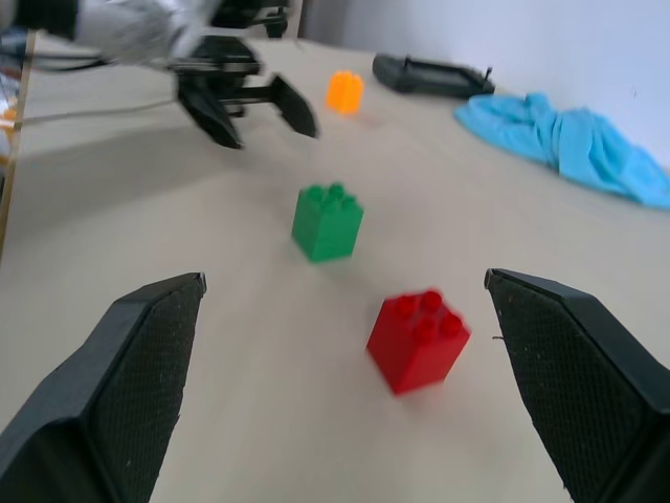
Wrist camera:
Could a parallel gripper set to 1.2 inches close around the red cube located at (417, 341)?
Nope
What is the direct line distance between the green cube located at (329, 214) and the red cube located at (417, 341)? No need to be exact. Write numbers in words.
Four inches
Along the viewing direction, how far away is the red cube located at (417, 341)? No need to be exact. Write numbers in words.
Seven inches
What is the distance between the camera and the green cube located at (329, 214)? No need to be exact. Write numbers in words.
Ten inches
